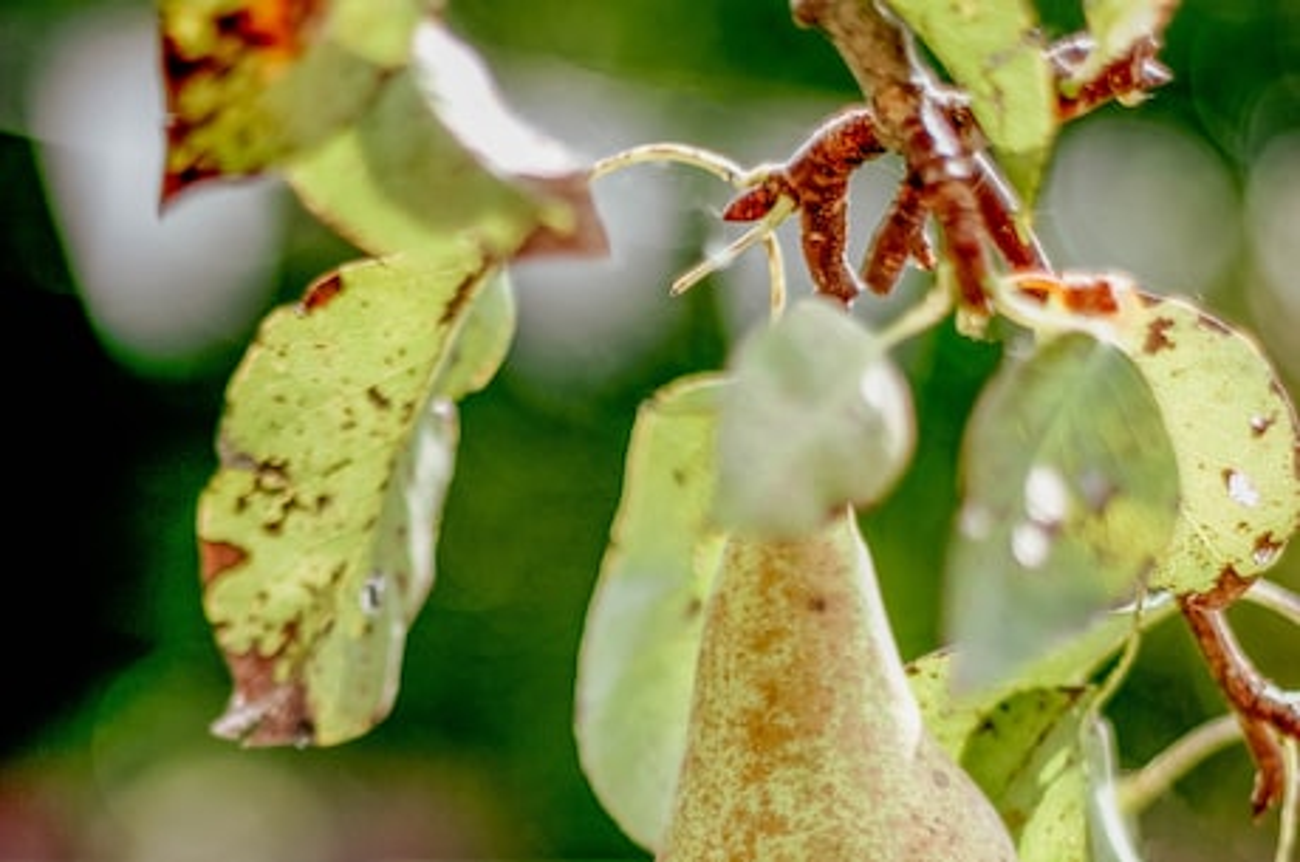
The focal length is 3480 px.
**What is the depth value of the brown spot on leaf @ x=264, y=705?**
The range from the camera to the brown spot on leaf @ x=264, y=705 is 47.0 centimetres.

**Depth to the pear @ x=815, y=722, please.**
From the lens, the pear @ x=815, y=722 is about 47.3 centimetres away.

**Find out if the spot at x=1018, y=527 is farther than 20 centimetres from the camera
Reply YES or NO.**
YES

**Is the leaf @ x=340, y=493 more in the foreground than the spot at x=987, y=662? Reply YES or NO.**
NO

**Camera-to-spot at x=1250, y=436 range?**
The spot at x=1250, y=436 appears at a camera distance of 47.1 centimetres.

**What's the range from the camera to the spot at x=1018, y=32?**
The depth of the spot at x=1018, y=32 is 41.7 centimetres.

**dist the brown spot on leaf @ x=264, y=705 to the leaf @ x=340, y=493?**
The direct distance between the brown spot on leaf @ x=264, y=705 and the leaf @ x=340, y=493 works out to 3.1 centimetres.

